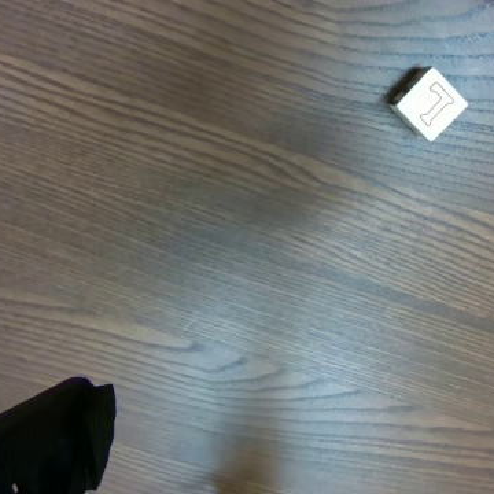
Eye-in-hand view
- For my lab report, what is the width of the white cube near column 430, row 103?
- Something like 3.2 cm.
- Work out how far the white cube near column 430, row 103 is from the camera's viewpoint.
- Maybe 25.3 cm.
